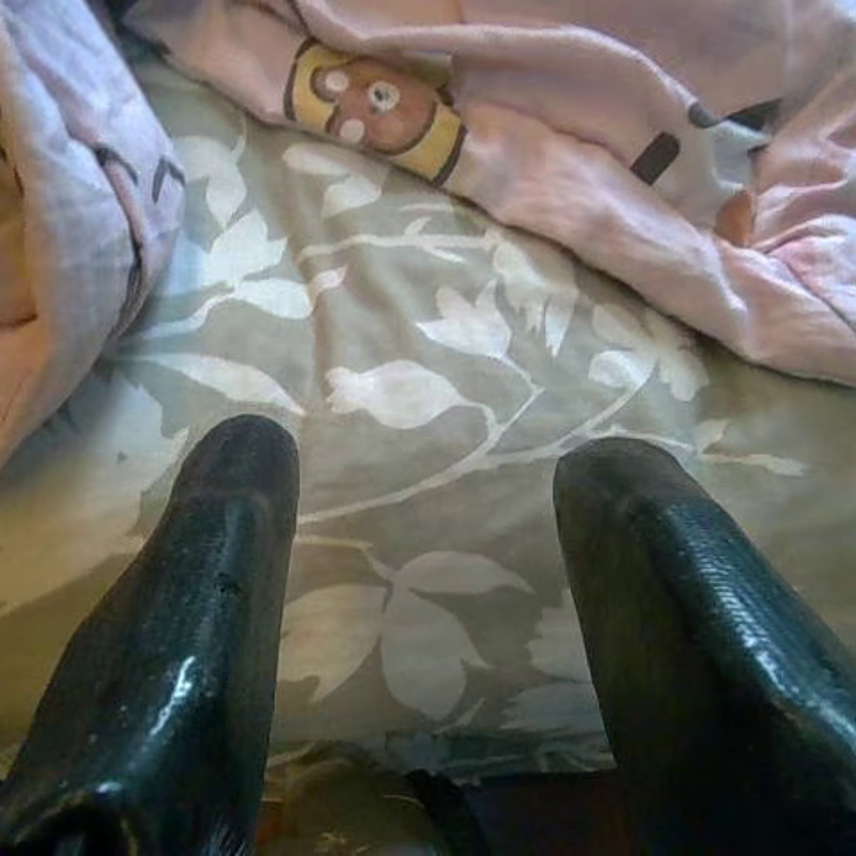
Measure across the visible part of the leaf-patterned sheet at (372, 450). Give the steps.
Actual size: about 21.0 cm
Edge pixels: (369, 747), (376, 163)
Size in the image = sqrt((376 - 369)^2 + (747 - 163)^2) = 584 px
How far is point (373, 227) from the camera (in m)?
0.251
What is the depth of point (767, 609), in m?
0.062
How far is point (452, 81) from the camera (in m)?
0.267
